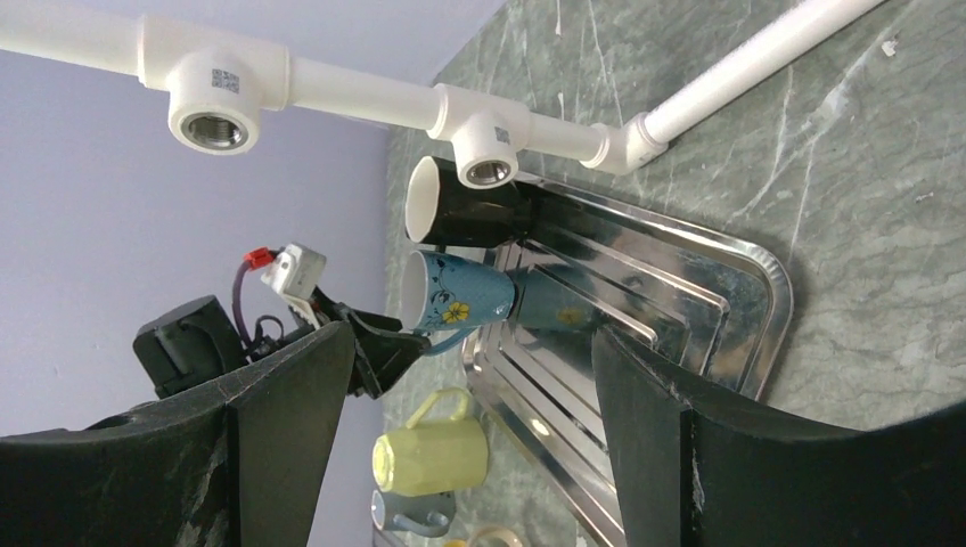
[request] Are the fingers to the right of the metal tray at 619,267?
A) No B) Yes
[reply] A)
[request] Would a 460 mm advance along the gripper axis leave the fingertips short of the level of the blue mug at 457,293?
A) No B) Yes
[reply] A)
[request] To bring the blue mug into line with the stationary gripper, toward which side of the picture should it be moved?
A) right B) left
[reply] A)
